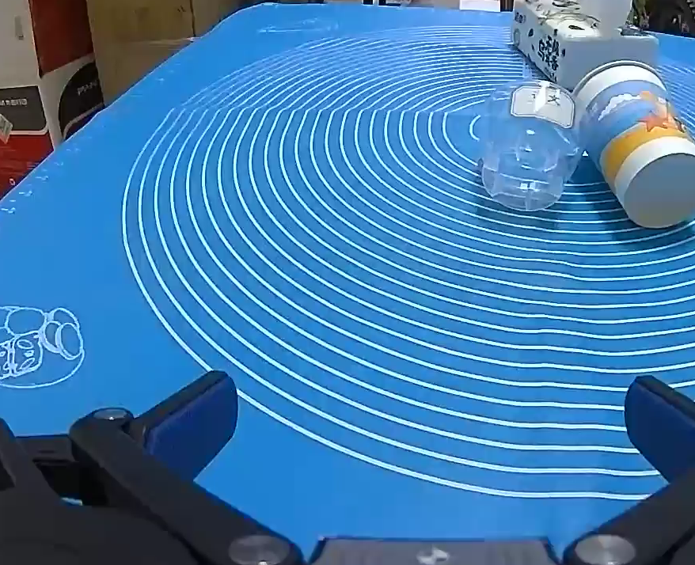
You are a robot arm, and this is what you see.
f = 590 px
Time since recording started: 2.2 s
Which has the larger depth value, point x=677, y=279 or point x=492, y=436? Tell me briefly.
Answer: Point x=677, y=279.
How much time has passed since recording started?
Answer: 2.2 seconds
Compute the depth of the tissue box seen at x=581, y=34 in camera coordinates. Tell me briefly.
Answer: Around 40.9 cm.
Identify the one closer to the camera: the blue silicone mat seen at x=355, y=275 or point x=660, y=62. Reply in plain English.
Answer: The blue silicone mat seen at x=355, y=275, by the look of it.
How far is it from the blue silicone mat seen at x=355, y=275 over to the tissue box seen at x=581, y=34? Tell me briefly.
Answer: Just about 29.4 cm.
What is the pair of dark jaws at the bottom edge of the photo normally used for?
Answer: They are used for gripping and picking up objects.
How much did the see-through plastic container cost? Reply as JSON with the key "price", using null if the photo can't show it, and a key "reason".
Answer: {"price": null, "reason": "The cost can't be told from the photo."}
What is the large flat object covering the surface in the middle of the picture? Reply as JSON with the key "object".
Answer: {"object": "mat"}
